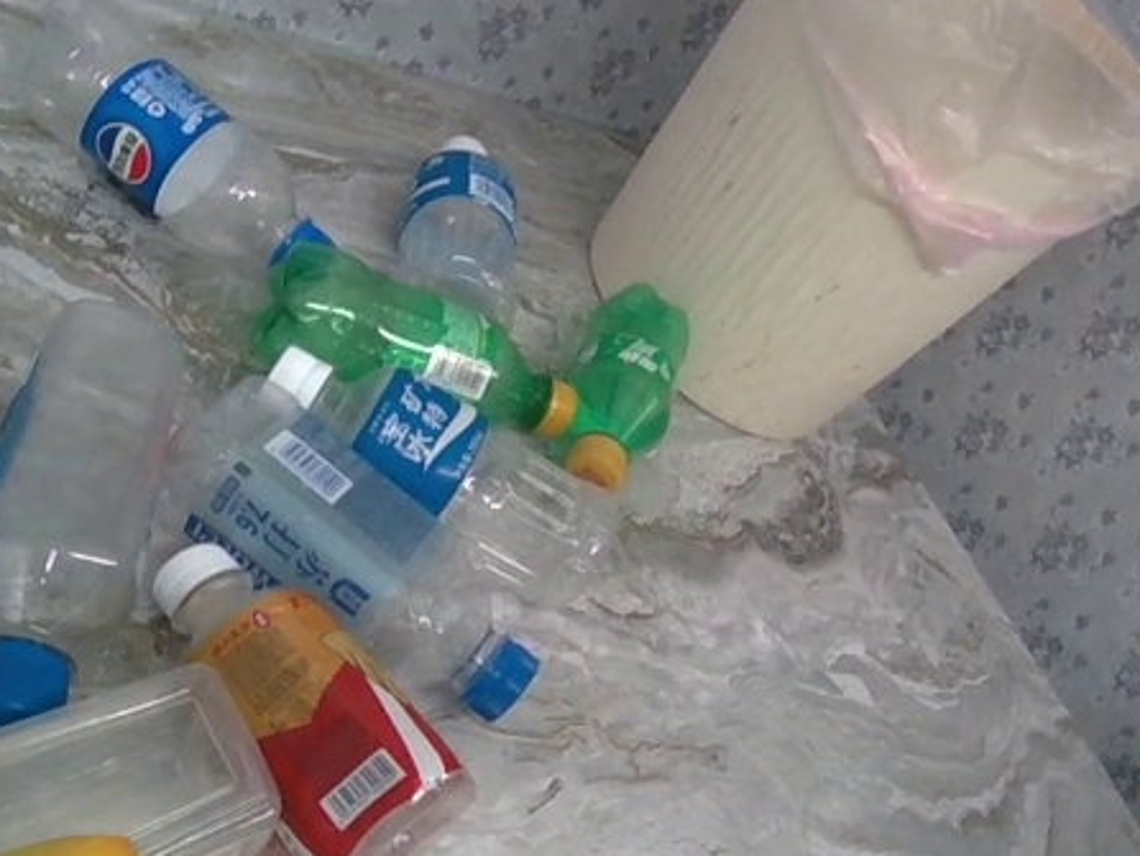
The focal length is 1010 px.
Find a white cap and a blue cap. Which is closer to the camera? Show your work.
White cap: pixel (195, 563), depth ≈ 35.6 cm
Blue cap: pixel (8, 678), depth ≈ 28.6 cm
Comparison: 28.6 < 35.6
Closer to the camera: blue cap
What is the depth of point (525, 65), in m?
0.785
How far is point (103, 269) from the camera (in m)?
0.443
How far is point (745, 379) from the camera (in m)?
0.646
